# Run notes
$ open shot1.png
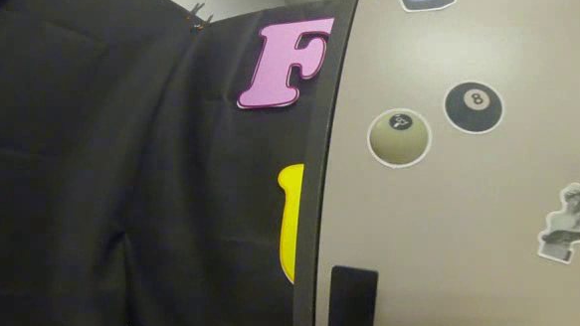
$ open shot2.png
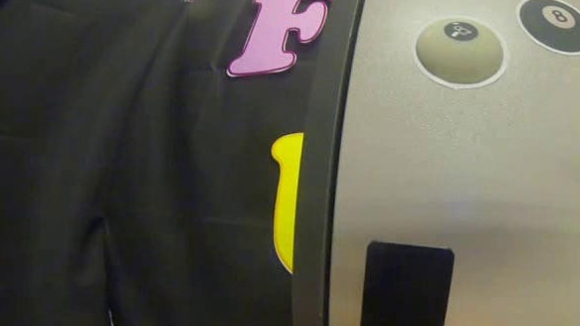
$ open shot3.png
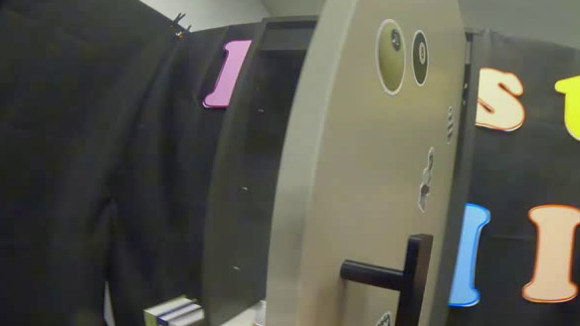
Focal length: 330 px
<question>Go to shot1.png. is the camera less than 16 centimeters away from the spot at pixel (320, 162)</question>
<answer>No</answer>
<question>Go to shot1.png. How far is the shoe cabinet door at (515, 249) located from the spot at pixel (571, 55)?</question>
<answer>~19.5 centimeters</answer>
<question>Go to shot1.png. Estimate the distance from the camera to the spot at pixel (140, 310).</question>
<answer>Maybe 78.5 centimeters.</answer>
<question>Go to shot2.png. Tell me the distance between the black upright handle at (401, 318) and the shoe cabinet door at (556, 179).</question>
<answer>Best guess: 9.5 centimeters.</answer>
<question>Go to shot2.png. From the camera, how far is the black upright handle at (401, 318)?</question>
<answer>Its depth is about 9.7 centimeters.</answer>
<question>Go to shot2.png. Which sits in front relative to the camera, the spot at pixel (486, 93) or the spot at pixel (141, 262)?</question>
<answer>The spot at pixel (486, 93) is nearer the lens.</answer>
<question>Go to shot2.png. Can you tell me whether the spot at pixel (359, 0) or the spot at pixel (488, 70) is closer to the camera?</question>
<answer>Should be the spot at pixel (488, 70).</answer>
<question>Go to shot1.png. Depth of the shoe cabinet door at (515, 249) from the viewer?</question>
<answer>16.8 centimeters or so.</answer>
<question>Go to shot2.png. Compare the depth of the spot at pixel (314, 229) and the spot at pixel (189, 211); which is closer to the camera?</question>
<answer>The spot at pixel (314, 229).</answer>
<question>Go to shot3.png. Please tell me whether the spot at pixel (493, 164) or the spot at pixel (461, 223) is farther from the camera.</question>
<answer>My answer is the spot at pixel (493, 164).</answer>
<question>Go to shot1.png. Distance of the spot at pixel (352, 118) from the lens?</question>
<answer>The camera is 24.4 centimeters from the spot at pixel (352, 118).</answer>
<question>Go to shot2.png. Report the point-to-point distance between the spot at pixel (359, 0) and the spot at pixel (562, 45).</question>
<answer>I get 11.0 centimeters.</answer>
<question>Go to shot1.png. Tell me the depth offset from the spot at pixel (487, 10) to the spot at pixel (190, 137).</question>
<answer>That's about 66.4 centimeters.</answer>
